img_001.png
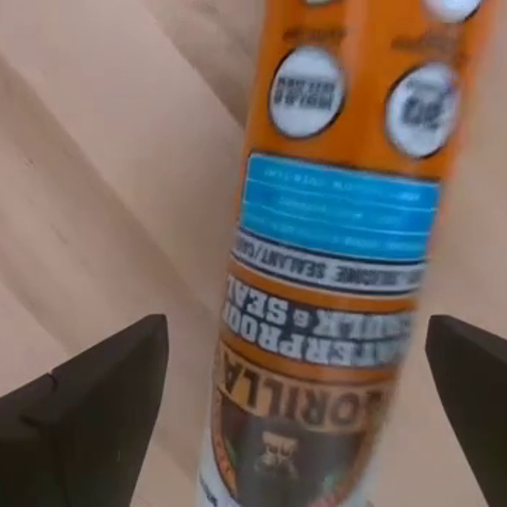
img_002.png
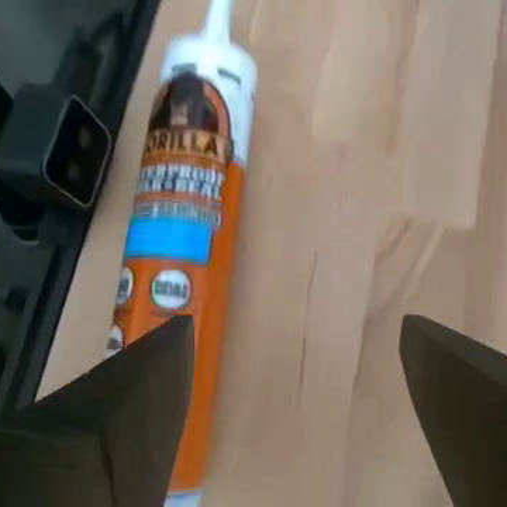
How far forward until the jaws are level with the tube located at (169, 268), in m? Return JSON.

{"value_m": 0.077}

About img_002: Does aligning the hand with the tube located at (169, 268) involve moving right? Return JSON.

{"value": false}

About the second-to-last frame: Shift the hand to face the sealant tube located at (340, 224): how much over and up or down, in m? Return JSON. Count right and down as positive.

{"right_m": 0.005, "down_m": -0.031}

